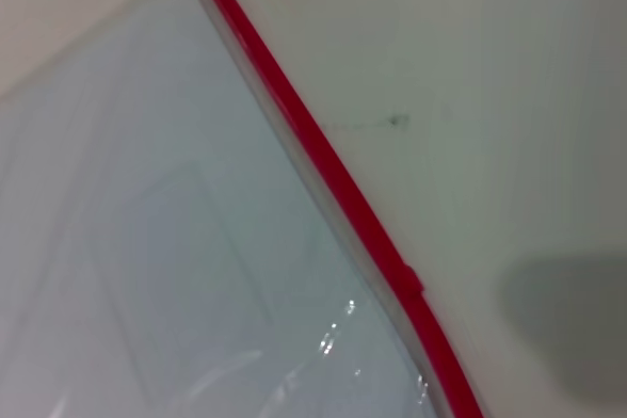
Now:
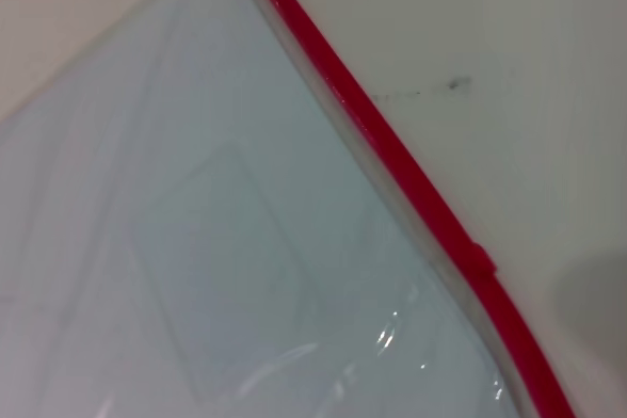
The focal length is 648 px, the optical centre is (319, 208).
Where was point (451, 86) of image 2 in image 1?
[392, 122]
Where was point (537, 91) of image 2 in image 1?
[465, 132]
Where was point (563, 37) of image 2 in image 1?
[488, 86]
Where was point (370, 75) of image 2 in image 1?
[321, 105]
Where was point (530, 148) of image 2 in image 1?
[456, 182]
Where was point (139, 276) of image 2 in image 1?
[97, 280]
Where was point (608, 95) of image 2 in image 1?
[523, 140]
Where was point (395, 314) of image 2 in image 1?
[333, 325]
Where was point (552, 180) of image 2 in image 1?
[474, 211]
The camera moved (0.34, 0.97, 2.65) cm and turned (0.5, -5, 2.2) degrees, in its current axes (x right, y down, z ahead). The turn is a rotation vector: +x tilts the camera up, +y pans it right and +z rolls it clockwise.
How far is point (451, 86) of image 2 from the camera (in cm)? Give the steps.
In image 1: (392, 122)
Lens distortion: small
Without the rotation = (392, 122) rotated by (-0.5, 5, -2.2) degrees = (447, 123)
Parallax in y = 123 − 86 = 37 px
Pixels from centre = 123 − 208 = -85 px
Depth = (focal length × move down − pixels from centre × move ahead) / parallax = (648 × 0.97 − (-85) × 2.65) / 37 = (628.56 − (-225.25)) / 37 = 853.81 / 37 = 23.1 cm
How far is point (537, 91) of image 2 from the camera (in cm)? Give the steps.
In image 1: (465, 132)
Lens distortion: small
Without the rotation = (465, 132) rotated by (-0.5, 5, -2.2) degrees = (523, 129)
Parallax in y = 129 − 91 = 38 px
Pixels from centre = 129 − 208 = -79 px
Depth = (focal length × move down − pixels from centre × move ahead) / parallax = (648 × 0.97 − (-79) × 2.65) / 38 = (628.56 − (-209.35)) / 38 = 837.91 / 38 = 22.1 cm
